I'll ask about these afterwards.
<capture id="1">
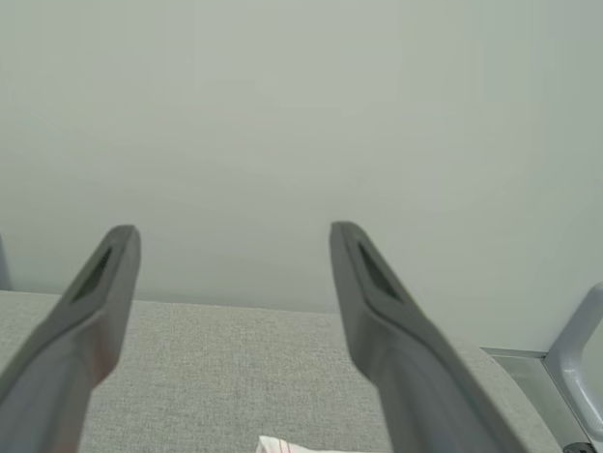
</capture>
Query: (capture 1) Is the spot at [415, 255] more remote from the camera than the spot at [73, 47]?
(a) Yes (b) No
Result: a
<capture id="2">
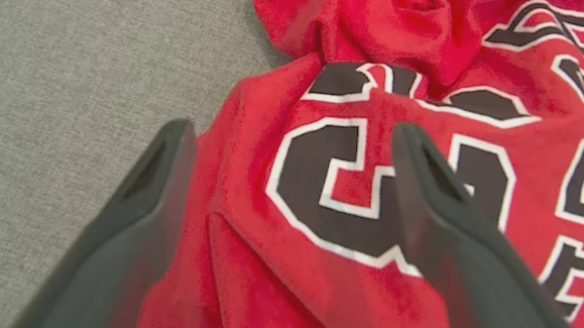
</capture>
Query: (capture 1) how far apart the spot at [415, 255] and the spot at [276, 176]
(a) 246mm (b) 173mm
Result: a
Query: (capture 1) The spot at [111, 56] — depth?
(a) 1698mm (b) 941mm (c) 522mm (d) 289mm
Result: c
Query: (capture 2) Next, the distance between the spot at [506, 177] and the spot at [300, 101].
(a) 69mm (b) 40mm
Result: a
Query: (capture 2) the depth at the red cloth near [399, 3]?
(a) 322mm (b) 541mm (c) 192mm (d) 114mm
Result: c
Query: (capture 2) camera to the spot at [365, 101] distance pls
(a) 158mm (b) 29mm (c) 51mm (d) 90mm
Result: a
